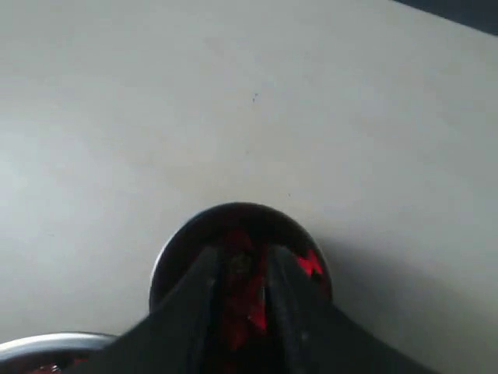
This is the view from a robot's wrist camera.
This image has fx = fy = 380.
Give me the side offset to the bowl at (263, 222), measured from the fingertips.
7 mm right
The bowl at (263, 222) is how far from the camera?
154 mm
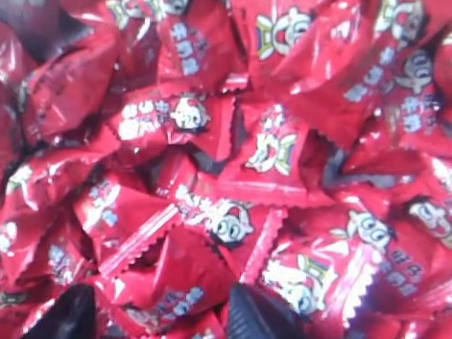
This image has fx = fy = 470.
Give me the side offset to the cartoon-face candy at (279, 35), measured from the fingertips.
30 mm right
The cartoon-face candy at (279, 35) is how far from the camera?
121 mm
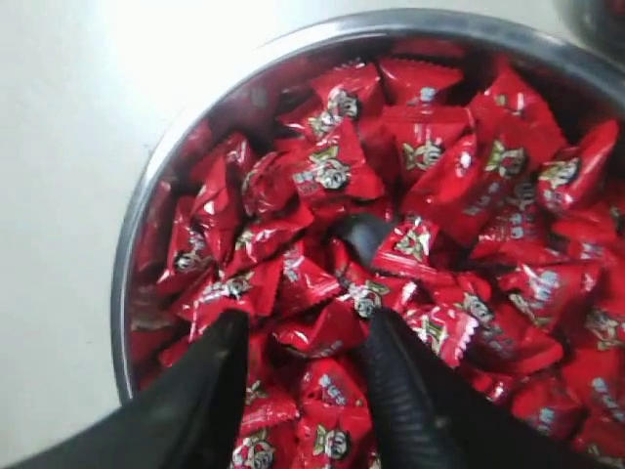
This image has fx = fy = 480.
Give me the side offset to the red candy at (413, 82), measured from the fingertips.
38 mm right
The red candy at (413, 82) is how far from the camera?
172 mm
